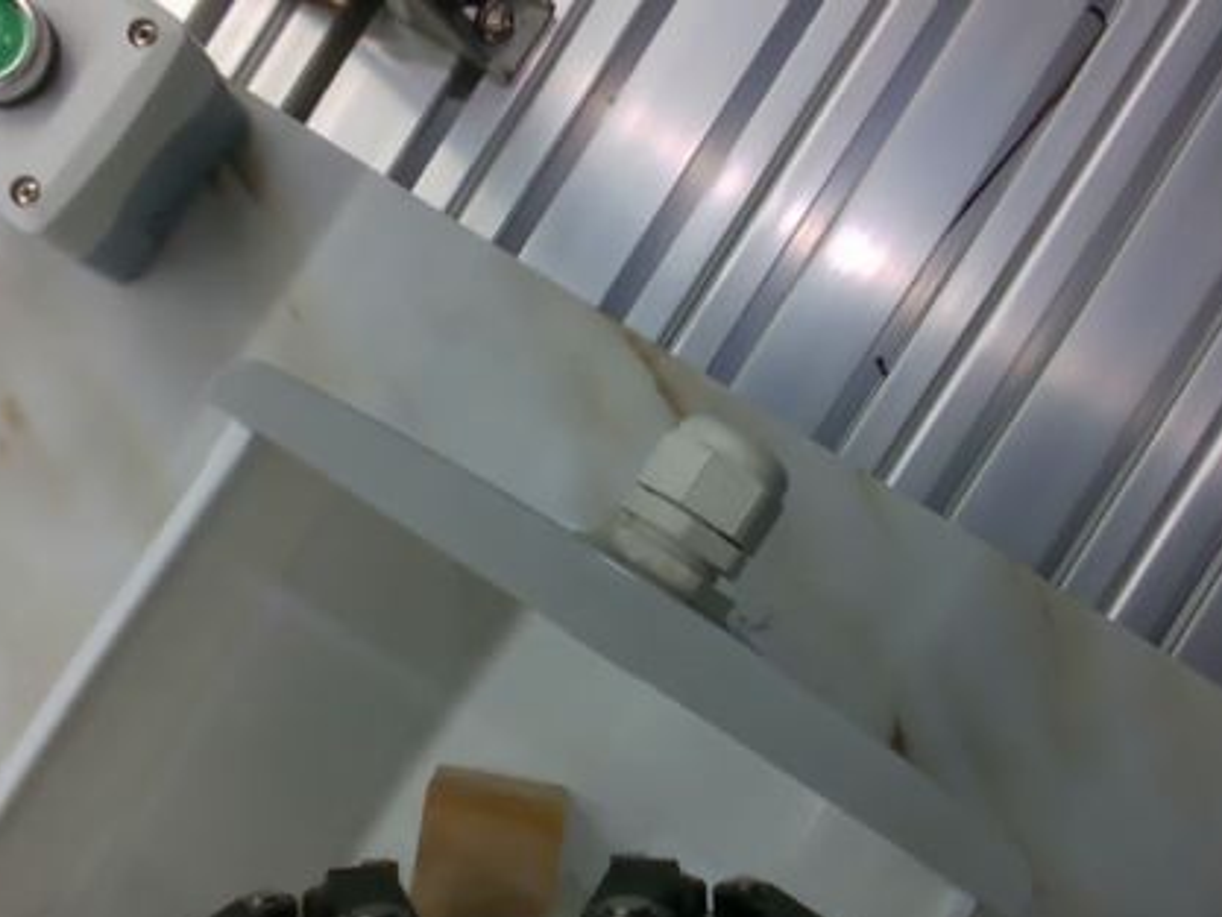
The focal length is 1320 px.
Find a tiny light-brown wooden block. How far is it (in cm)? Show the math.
Position in the image: (487, 877)
Edges: (421, 845), (557, 866)
Size in the image = √((557 − 421)² + (866 − 845)²) = 138 px
Physical size ≈ 2.9 cm
Distance = focal length × physical size ÷ size in the image = 1320 × 2.9 ÷ 138 = 27.7 cm
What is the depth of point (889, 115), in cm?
41.8
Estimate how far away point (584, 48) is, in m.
0.42
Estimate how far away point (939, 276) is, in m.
0.42
